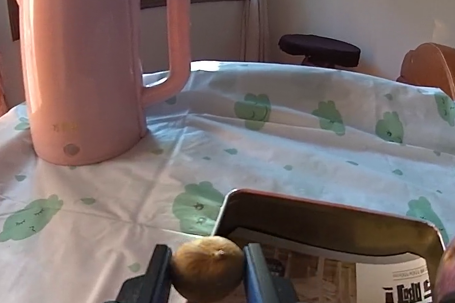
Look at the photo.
In the real world, how wide is the small brown fruit at [208, 264] in inches? Reply in plain English.
Answer:
I'd estimate 1.0 inches.
Depth check: which is nearer the camera, the small brown fruit at [208, 264] or the pink electric kettle? Reply in plain English.
Answer:
The small brown fruit is closer.
Quick one: depth of the white cloth at [4, 237] in inches? Reply in plain English.
Answer:
The depth is 8.2 inches.
